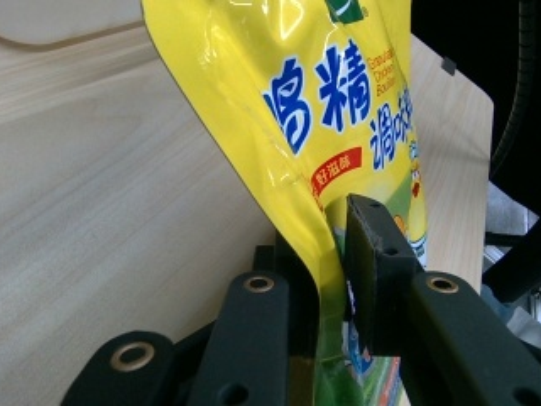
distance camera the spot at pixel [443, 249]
Its depth is about 10.0 in.
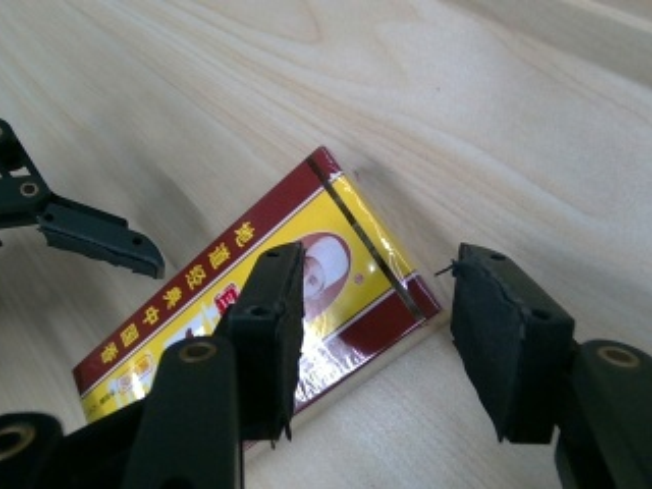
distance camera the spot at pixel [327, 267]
Its depth is about 4.8 in.
